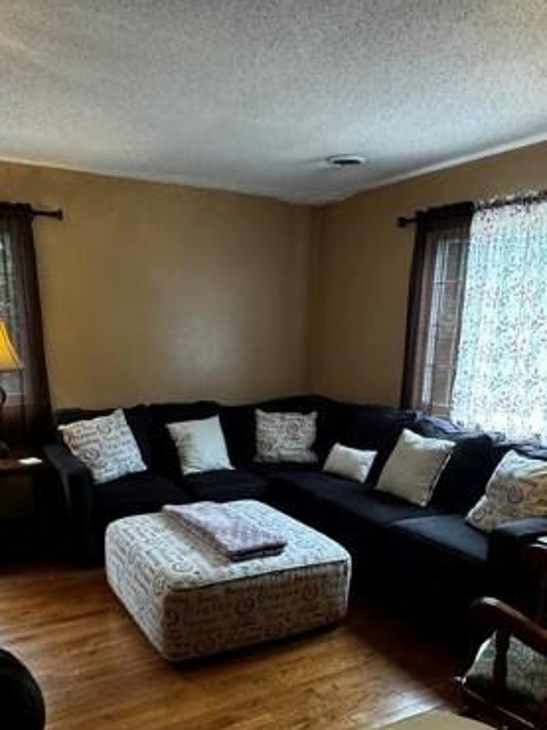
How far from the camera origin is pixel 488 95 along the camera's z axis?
3.05m

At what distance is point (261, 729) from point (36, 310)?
9.80ft

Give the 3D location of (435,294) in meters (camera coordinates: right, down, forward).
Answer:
(0.99, -0.38, 4.16)

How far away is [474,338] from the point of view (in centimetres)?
388

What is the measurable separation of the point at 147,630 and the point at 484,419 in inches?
90.4

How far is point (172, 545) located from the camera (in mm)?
2842

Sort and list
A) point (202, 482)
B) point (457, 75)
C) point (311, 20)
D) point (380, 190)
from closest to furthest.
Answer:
1. point (311, 20)
2. point (457, 75)
3. point (202, 482)
4. point (380, 190)

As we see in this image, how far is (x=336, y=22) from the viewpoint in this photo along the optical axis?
2347mm

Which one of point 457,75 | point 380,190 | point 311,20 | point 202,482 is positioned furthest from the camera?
point 380,190

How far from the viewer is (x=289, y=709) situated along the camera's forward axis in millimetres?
2175

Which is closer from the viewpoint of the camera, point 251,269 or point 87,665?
point 87,665

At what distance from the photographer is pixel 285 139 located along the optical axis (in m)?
3.65

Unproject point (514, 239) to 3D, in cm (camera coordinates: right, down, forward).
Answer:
(130, -62, 372)

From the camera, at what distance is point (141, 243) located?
4.57 metres

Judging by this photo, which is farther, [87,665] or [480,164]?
[480,164]

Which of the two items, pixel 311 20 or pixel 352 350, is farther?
pixel 352 350

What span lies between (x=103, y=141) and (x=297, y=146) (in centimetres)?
105

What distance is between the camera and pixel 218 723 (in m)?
2.08

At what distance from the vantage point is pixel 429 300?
13.8 ft

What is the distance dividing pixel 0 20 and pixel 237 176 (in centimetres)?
233

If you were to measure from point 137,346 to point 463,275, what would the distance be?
2.19 metres

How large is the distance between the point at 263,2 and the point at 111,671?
244 cm

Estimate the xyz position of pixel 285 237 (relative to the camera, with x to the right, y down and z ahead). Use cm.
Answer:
(7, -90, 521)
